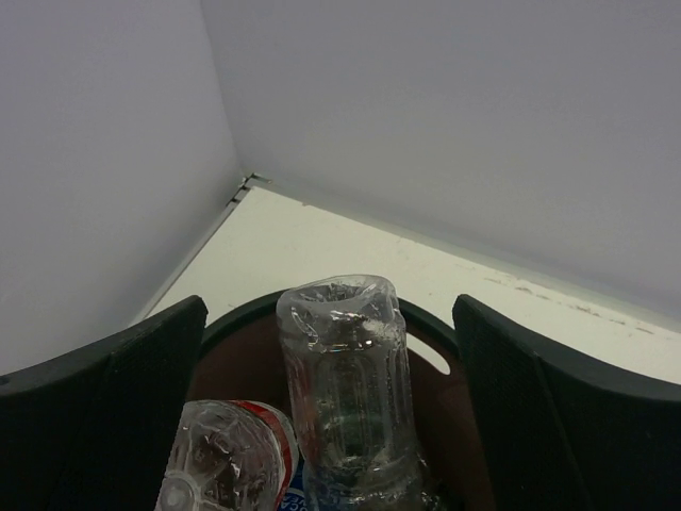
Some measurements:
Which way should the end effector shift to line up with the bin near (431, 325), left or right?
Should be right.

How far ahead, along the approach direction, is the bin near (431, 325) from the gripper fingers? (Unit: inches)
2.1 in ahead.

